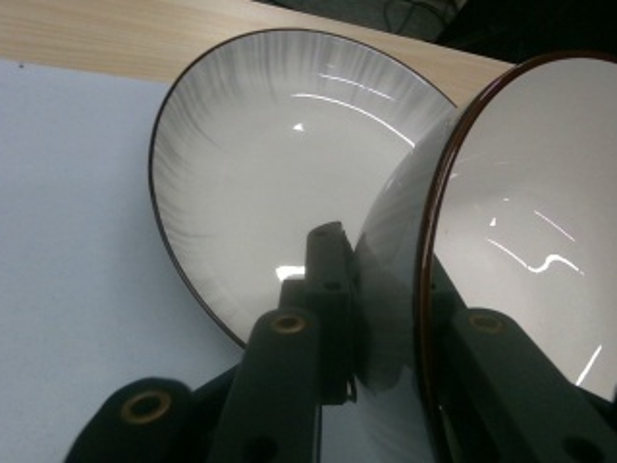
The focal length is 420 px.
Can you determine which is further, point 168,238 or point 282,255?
point 282,255

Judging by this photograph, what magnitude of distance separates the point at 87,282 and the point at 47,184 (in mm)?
43

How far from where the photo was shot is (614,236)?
14.0 centimetres

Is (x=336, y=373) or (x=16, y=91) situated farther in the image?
(x=16, y=91)

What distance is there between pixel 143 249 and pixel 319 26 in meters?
0.22

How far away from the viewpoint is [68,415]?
5.37 inches

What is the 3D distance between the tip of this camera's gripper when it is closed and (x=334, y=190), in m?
0.11

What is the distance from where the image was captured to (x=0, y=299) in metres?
0.14

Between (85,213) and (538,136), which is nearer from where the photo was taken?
(538,136)

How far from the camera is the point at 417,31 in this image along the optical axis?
165.0cm

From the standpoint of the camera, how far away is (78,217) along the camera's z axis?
163 millimetres

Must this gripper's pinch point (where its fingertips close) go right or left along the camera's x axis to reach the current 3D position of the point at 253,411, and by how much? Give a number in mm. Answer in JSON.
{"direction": "left", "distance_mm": 20}

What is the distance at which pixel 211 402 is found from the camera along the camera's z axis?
2.52 inches

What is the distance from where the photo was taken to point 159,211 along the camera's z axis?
14.3 centimetres

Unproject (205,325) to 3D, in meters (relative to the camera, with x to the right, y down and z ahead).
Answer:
(-0.040, 0.037, 0.165)

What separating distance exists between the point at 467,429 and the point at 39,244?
155 millimetres

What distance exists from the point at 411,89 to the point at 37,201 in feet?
0.61

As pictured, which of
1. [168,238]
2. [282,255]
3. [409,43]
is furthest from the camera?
[409,43]

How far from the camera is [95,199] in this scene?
0.17m

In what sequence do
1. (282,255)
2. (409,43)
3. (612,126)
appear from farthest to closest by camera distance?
(409,43)
(282,255)
(612,126)

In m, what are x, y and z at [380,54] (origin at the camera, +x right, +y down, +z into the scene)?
(0.039, -0.096, 0.226)

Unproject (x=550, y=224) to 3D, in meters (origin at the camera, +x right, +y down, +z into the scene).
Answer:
(0.085, -0.002, 0.143)

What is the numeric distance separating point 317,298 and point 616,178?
4.55 inches

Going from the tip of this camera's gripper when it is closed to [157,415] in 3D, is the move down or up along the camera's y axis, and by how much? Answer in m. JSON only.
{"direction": "down", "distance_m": 0.017}

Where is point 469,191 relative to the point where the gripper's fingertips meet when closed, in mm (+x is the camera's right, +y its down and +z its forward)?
(40, -21, 24)

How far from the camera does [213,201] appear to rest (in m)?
0.18

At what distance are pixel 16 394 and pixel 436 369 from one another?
134 mm
